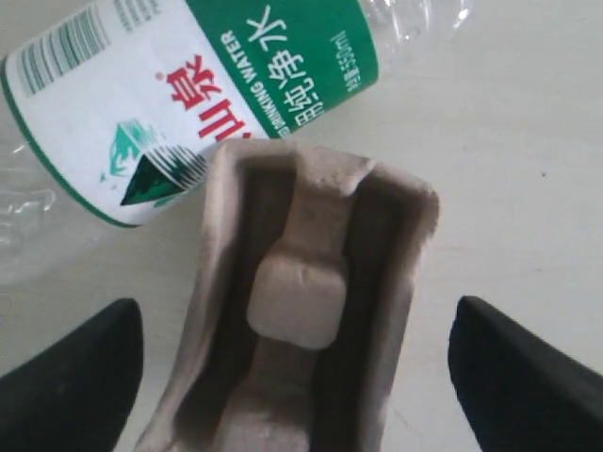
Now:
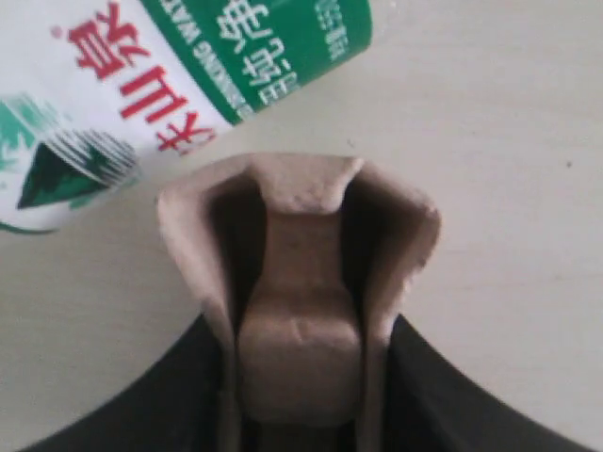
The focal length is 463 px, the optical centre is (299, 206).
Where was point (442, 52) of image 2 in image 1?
[437, 85]
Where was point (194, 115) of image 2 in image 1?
[248, 134]
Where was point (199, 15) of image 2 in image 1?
[256, 63]
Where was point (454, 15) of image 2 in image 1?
[445, 56]
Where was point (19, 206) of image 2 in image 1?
[122, 203]
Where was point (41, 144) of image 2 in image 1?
[143, 156]
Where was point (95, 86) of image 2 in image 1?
[183, 114]
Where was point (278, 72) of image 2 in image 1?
[309, 102]
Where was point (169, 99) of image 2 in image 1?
[232, 122]
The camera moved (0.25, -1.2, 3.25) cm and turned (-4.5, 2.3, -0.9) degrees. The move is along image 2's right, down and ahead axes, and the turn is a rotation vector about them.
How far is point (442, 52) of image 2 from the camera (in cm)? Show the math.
Same point in image 1: (437, 85)
Lens distortion: small
Corrected for the turn = (437, 85) rotated by (4.5, -2.3, 0.9) degrees = (422, 49)
Shift in x = 422 - 442 = -20 px
Pixels from centre = 422 - 299 = 123 px
Depth = (focal length * move right - pixels from centre * move ahead) / shift = (463 * 0.25 - 123 * 3.25) / (-20) = (115.75 - 399.75) / (-20) = -284 / (-20) = 14.2 cm
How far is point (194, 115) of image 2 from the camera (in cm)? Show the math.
Same point in image 1: (248, 134)
Lens distortion: small
Corrected for the turn = (248, 134) rotated by (4.5, -2.3, 0.9) degrees = (230, 95)
Shift in x = 230 - 194 = 36 px
Pixels from centre = 230 - 299 = -69 px
Depth = (focal length * move right - pixels from centre * move ahead) / shift = (463 * 0.25 - (-69) * 3.25) / 36 = (115.75 - (-224.25)) / 36 = 340 / 36 = 9.4 cm
